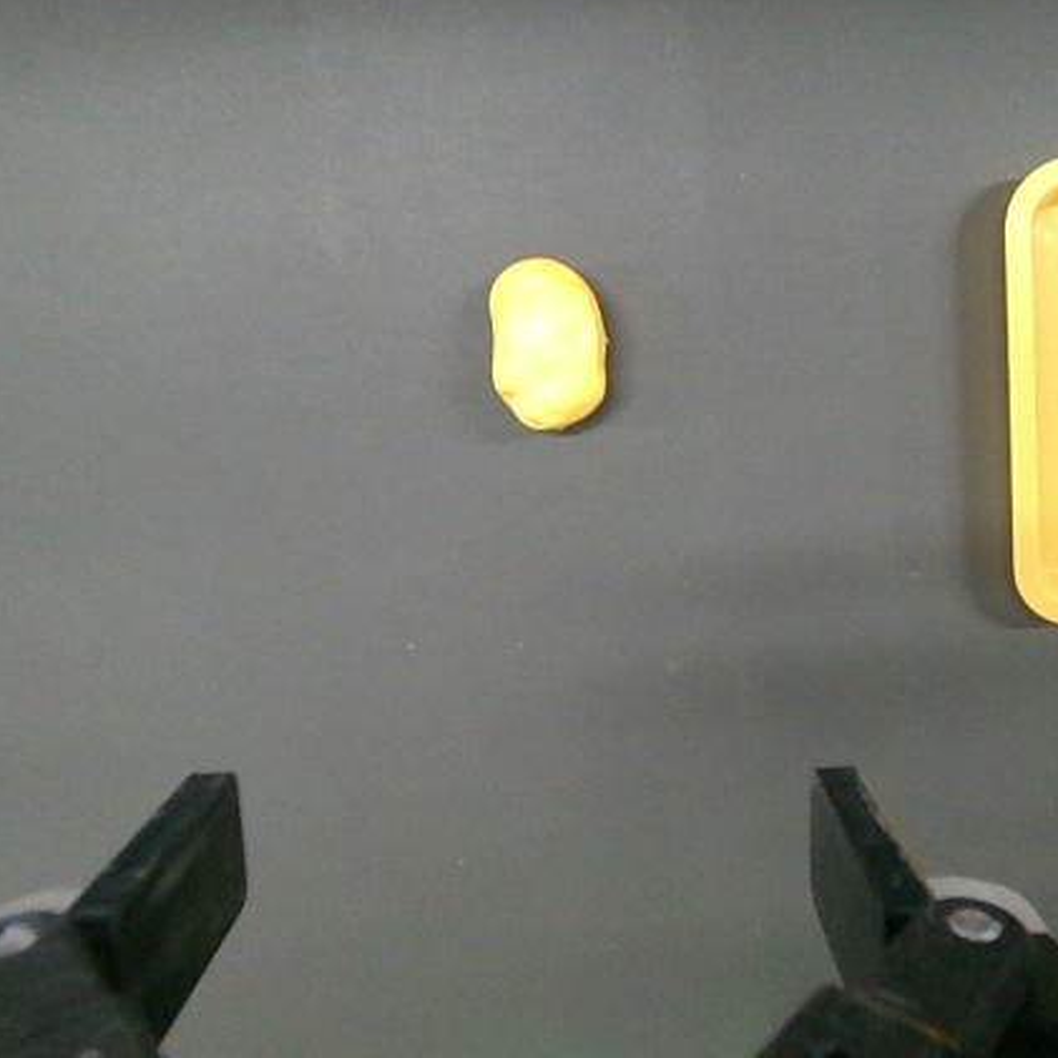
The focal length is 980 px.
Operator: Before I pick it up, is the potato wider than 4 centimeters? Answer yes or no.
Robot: yes
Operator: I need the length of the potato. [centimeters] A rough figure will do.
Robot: ~9 centimeters
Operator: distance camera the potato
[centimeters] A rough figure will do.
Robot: ~52 centimeters
